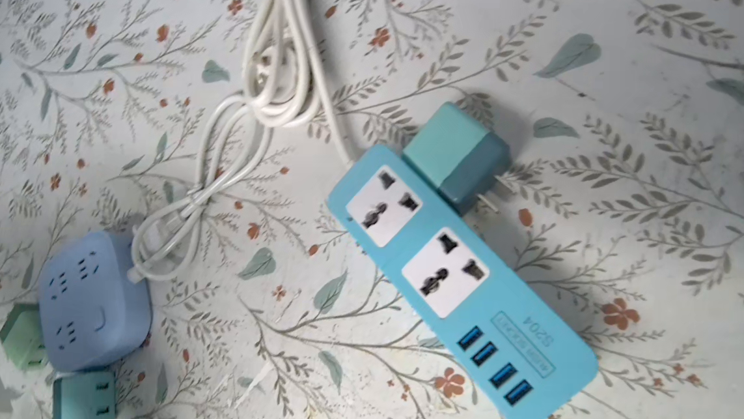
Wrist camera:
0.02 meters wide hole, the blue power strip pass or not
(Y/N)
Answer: N
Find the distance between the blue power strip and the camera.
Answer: 0.211 meters
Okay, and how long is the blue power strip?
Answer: 0.158 meters
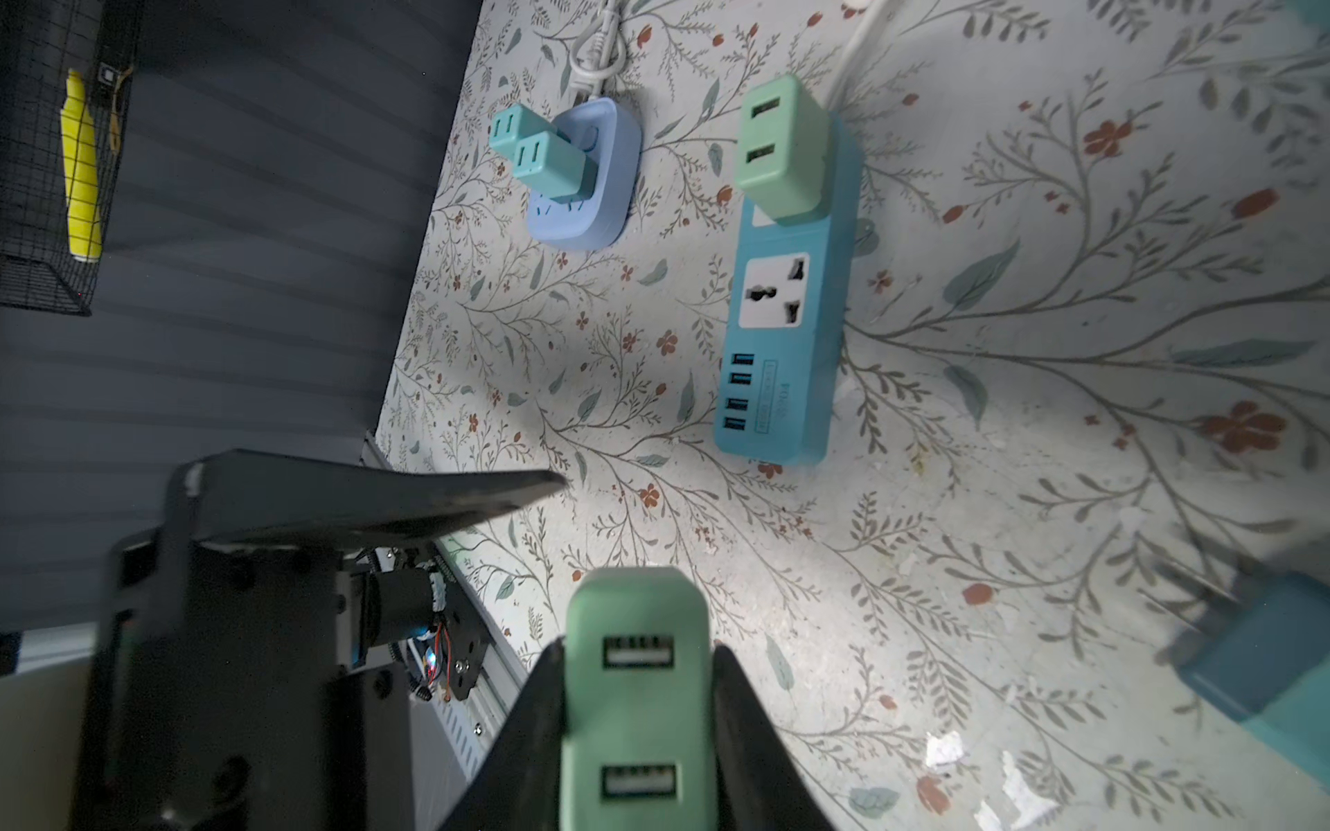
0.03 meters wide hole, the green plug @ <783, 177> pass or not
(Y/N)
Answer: N
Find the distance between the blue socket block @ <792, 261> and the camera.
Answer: 0.226 meters
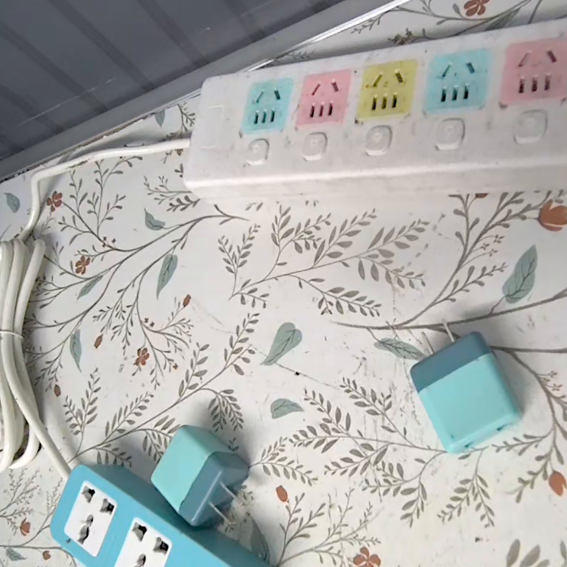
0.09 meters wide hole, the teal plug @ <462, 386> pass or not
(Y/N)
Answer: Y
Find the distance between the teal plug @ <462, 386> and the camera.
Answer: 0.261 meters
